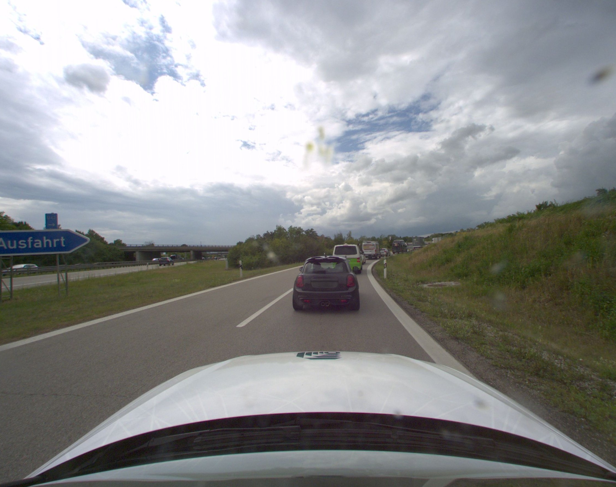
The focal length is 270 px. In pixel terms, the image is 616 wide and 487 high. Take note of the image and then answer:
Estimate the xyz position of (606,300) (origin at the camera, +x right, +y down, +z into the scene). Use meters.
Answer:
(6.15, 1.16, 5.30)

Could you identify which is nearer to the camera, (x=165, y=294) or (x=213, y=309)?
(x=213, y=309)

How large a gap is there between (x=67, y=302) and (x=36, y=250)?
3419 mm

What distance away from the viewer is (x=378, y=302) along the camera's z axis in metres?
7.66

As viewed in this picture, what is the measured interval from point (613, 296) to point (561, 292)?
1254 mm

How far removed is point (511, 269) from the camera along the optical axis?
9357 mm

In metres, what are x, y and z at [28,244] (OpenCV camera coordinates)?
(-11.15, 0.05, 10.94)

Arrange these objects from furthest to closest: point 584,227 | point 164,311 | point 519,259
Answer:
point 519,259 > point 584,227 > point 164,311

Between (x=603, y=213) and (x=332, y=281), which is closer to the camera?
(x=332, y=281)

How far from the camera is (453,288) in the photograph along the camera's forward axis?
381 inches

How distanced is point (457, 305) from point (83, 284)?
67.5ft

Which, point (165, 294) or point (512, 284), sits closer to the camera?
point (512, 284)

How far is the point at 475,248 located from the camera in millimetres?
14570

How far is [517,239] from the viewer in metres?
11.9

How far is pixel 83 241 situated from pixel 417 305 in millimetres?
13138

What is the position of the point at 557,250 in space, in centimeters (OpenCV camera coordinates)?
(831, 22, 865)

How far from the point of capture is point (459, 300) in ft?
25.6

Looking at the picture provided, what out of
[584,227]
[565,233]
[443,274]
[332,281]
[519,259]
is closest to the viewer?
[332,281]

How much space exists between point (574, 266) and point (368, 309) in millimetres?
6327

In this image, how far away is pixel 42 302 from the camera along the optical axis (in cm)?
1011

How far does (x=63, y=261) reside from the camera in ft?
211

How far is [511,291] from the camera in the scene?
327 inches

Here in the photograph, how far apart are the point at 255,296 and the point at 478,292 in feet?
24.8
